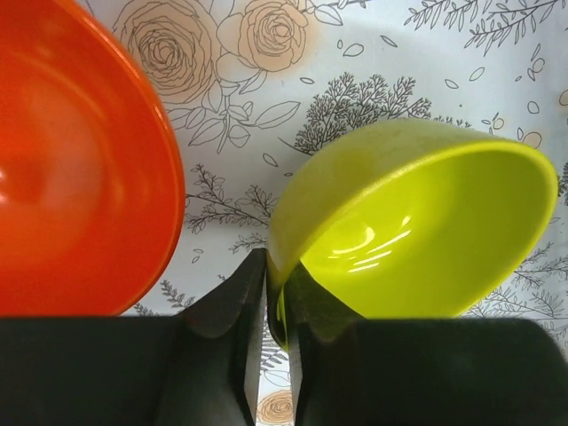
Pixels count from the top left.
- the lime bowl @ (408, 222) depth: 17.3cm
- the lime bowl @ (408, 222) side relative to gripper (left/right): right
